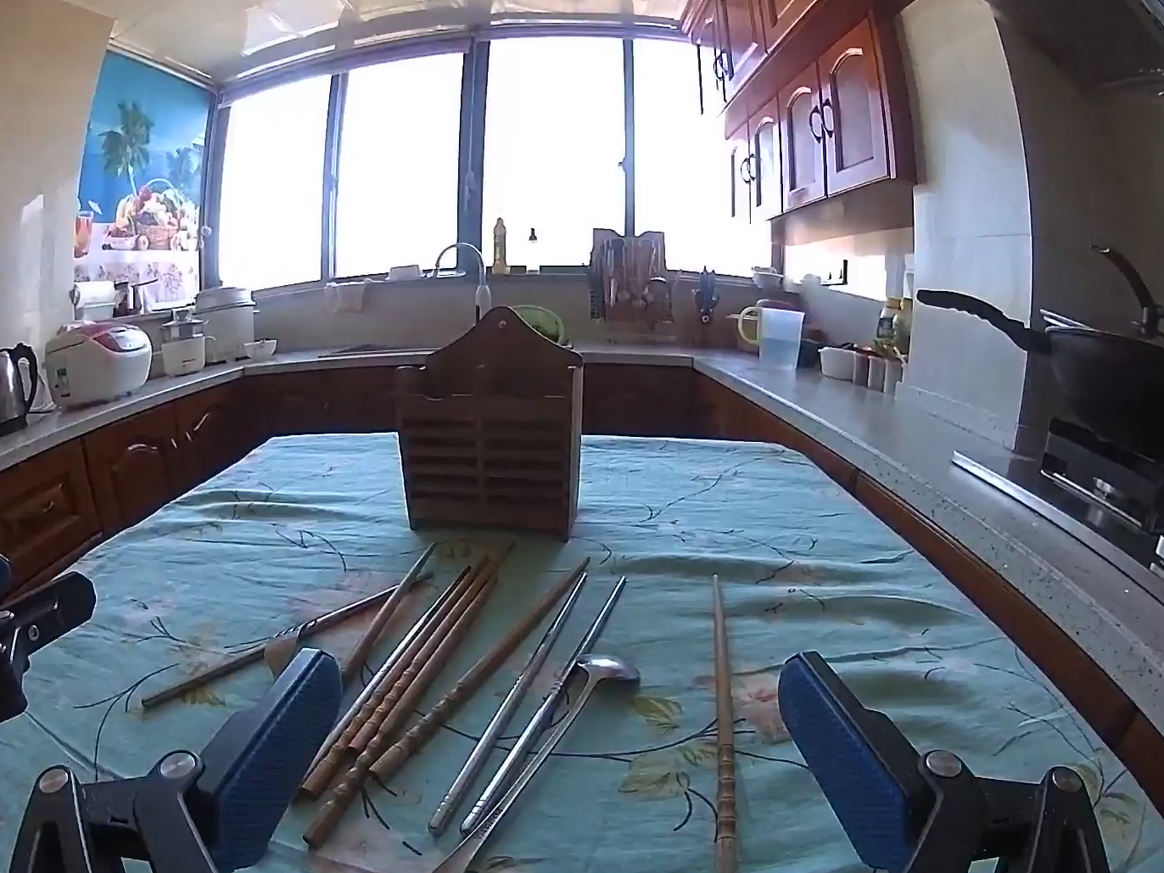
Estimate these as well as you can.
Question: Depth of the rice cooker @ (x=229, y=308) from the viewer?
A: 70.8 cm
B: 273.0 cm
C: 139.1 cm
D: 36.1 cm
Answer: C: 139.1 cm

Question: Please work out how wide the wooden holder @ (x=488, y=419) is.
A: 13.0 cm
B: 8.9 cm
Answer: A: 13.0 cm

